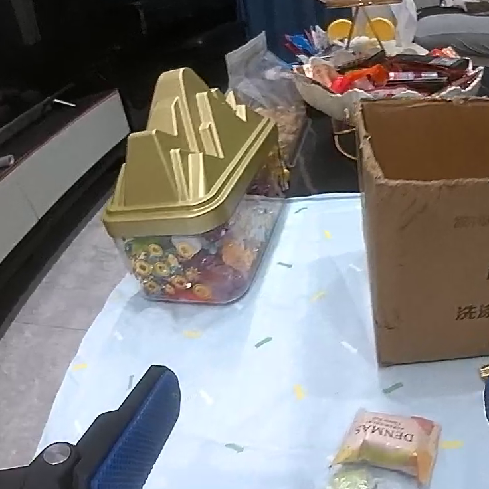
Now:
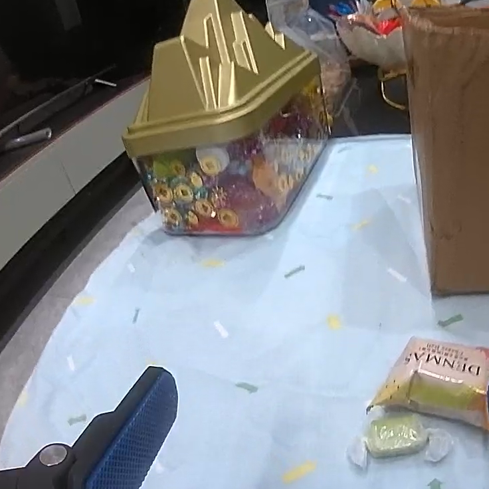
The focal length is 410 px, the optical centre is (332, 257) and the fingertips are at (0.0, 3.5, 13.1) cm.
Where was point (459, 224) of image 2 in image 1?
[399, 318]
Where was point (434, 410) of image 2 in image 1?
[380, 464]
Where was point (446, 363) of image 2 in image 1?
[387, 432]
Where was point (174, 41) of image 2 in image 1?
[145, 132]
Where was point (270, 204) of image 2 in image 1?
[237, 276]
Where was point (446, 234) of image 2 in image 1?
[389, 326]
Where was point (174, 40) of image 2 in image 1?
[145, 131]
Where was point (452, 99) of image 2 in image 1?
[393, 236]
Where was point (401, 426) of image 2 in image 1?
[355, 478]
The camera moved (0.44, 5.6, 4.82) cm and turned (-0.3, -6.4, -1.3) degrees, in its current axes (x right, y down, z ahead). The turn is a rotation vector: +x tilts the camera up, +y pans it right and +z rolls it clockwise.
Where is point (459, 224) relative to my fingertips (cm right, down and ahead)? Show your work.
In image 1: (399, 318)
Lens distortion: small
With the camera's turn undone = (399, 318) rotated by (0.3, 6.4, 1.3) degrees = (446, 319)
Parallax in y = 319 - 224 = 95 px
Pixels from centre = 319 - 257 = 62 px
Depth = (focal length · move down - pixels from centre · move ahead) / parallax = (410 · 5.6 - 62 · 4.82) / 95 = (2296 - 298.84) / 95 = 1997.16 / 95 = 21.0 cm
Right of the camera ≈ 6.8 cm
Down from the camera ≈ -1.8 cm
Offset = (right, down, depth) - fingertips = (6.8, -1.8, 21.0) - (0.0, 3.5, 13.1) = (6.8, -5.3, 7.9) cm
Between the fingers? no
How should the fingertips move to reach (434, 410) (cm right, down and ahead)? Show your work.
In image 1: (380, 464)
Lens distortion: too large to triangulate
Depth ≈ 16.8 cm
Right of the camera ≈ 4.5 cm
Down from the camera ≈ 6.7 cm
Offset = (right, down, depth) - fingertips = (4.5, 6.7, 16.8) - (0.0, 3.5, 13.1) = (4.5, 3.2, 3.7) cm
Between the fingers? no
